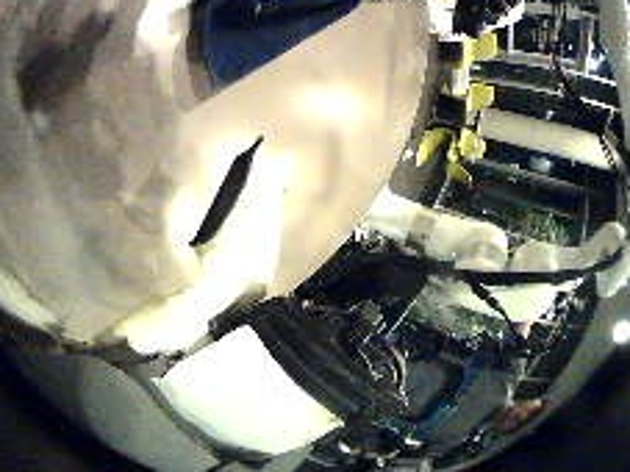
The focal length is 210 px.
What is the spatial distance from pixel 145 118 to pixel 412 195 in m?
3.413

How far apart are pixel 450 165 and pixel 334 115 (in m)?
2.684

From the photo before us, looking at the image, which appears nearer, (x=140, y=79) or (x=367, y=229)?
(x=140, y=79)

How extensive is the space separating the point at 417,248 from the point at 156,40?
0.499 meters

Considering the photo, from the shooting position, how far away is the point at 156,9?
2.08 inches

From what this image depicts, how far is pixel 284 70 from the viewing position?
13.6 centimetres

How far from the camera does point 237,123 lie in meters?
0.141

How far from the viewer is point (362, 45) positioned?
0.172m

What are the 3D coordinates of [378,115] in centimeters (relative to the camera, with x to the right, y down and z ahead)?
(9.7, -16.5, 26.3)

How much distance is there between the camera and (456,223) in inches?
15.33

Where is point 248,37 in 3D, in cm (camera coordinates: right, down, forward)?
(-4.3, -11.2, 8.2)

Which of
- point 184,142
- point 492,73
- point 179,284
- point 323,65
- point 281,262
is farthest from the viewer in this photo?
point 492,73

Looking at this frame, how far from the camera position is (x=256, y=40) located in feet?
0.282

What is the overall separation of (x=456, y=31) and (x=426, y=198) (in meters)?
4.069

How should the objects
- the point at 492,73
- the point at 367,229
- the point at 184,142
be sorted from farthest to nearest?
the point at 492,73
the point at 367,229
the point at 184,142

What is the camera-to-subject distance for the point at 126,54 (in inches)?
2.46

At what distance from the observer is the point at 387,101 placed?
0.860 feet

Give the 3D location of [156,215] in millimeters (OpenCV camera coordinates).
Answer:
(-119, -3, 143)

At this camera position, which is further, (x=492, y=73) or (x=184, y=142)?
(x=492, y=73)

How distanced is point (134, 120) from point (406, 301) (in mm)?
513

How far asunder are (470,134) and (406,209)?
11.002 feet

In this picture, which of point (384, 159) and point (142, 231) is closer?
point (142, 231)

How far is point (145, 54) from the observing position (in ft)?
0.228
